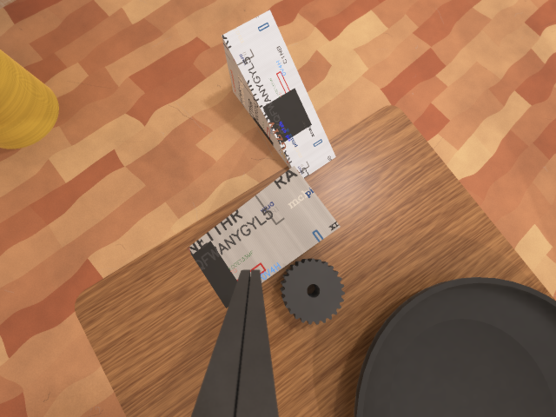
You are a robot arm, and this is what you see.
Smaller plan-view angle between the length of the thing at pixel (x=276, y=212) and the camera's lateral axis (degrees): 36°
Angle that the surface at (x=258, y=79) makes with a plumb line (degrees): 61°
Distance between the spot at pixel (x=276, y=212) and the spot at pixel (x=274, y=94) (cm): 10 cm
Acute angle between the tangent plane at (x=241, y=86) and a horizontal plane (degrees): 90°
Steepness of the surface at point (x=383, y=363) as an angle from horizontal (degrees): 22°
